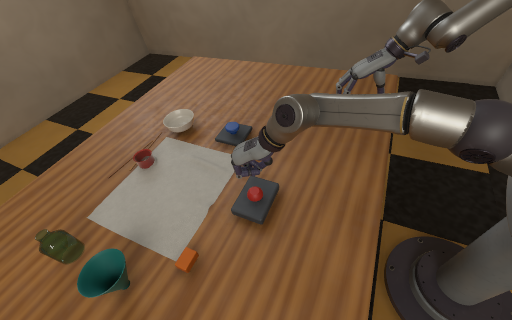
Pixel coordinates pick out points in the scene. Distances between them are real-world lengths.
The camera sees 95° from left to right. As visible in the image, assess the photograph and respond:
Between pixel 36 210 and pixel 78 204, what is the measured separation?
0.522ft

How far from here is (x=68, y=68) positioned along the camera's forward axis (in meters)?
2.83

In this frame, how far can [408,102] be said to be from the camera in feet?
1.22

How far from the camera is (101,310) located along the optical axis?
1.993 feet

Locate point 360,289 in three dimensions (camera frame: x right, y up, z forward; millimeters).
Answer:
(255, -316, 572)

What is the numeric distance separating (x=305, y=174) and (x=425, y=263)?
84.3 cm

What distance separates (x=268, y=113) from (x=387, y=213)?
1.02 meters

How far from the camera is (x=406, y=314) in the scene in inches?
42.73

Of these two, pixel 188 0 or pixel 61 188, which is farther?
pixel 188 0

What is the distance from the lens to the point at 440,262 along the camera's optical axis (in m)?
1.13

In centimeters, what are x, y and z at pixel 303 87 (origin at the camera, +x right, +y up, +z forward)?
(24.7, 37.6, 121.8)

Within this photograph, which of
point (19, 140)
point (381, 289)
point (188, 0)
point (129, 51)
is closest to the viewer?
point (381, 289)

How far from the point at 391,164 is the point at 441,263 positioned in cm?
76.6

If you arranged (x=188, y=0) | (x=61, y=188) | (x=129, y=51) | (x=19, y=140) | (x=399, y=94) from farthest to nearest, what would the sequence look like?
(x=129, y=51), (x=188, y=0), (x=19, y=140), (x=61, y=188), (x=399, y=94)

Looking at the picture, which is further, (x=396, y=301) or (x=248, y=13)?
(x=248, y=13)

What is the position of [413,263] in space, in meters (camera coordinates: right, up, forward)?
(0.799, -0.525, 1.191)

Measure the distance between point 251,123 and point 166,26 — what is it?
120.74 inches

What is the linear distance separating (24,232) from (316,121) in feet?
3.36

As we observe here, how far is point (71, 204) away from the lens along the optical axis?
86.2 cm

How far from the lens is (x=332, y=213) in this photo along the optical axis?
71.7cm

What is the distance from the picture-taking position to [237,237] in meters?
0.70

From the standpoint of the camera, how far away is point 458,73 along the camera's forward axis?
2.26 metres

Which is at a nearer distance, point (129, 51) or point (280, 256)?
point (280, 256)
